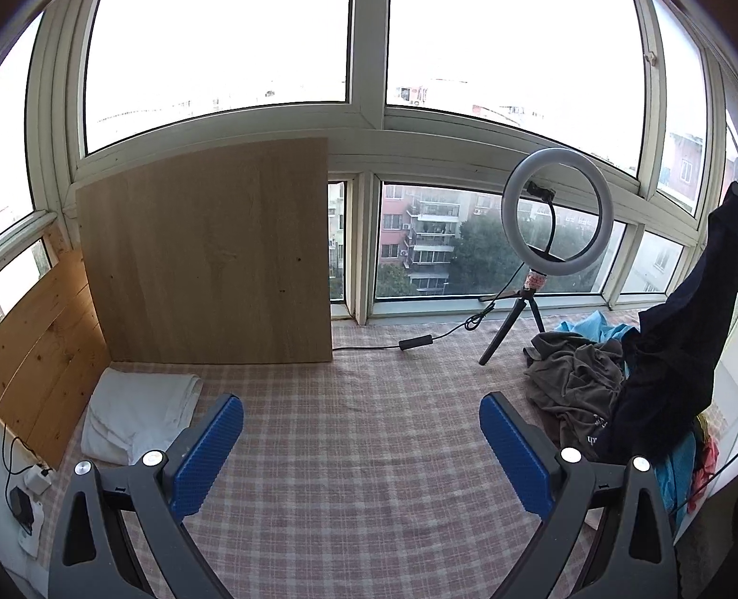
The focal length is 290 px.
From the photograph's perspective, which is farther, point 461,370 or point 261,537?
point 461,370

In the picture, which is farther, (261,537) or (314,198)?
(314,198)

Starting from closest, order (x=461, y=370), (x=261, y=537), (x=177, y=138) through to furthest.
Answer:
(x=261, y=537) < (x=177, y=138) < (x=461, y=370)

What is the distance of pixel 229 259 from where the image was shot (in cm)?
41.6

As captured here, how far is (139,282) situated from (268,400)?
12.52 inches

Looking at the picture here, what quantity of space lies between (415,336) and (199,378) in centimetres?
42.8

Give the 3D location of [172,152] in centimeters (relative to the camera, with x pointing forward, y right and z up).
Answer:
(35.3, -31.8, 24.5)

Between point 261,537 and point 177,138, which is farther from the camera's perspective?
point 177,138

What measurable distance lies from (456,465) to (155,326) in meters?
0.56

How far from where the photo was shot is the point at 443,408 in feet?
1.46

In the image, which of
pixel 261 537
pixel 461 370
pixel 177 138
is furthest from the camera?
pixel 461 370

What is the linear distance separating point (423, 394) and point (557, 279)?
1.781 feet

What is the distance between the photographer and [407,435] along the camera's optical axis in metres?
0.40

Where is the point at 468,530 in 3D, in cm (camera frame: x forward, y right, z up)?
(27.2, 13.0, -29.4)

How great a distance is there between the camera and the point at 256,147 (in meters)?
0.36

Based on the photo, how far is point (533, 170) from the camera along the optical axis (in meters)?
0.39

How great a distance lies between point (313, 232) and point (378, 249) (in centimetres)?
21.7

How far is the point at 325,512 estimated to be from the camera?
0.29 m

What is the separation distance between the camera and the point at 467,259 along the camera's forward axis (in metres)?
0.67

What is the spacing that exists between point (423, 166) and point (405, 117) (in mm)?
92

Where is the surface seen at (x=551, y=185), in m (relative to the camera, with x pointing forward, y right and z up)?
(0.467, 0.365, 0.230)

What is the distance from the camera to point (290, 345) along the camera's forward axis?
494mm

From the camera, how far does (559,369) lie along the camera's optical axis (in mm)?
432
